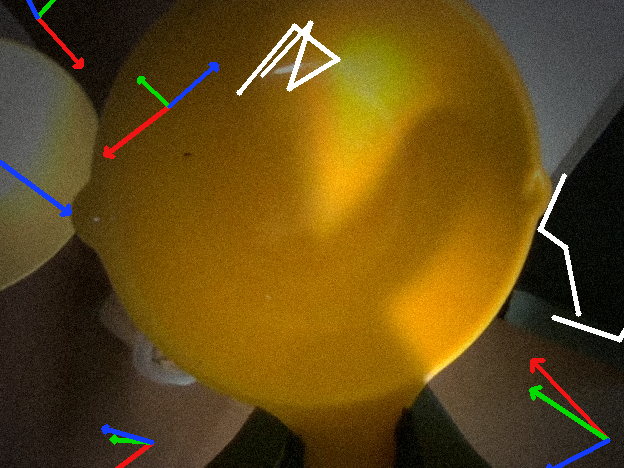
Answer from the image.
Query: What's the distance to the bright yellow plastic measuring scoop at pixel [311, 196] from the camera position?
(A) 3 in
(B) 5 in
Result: A
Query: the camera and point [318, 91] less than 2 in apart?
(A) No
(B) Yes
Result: A
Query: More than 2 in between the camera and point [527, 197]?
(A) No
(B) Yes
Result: B
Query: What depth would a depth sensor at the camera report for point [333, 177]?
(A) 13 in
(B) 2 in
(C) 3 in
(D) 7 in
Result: C
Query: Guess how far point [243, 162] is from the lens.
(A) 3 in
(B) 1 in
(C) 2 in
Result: A
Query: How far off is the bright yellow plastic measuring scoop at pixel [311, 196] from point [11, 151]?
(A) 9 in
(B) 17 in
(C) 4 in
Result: A
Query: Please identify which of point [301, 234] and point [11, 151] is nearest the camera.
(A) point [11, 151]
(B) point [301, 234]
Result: B
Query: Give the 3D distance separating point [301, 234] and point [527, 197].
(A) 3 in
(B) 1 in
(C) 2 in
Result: C
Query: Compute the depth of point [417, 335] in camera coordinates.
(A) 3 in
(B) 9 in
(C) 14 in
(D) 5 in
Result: A
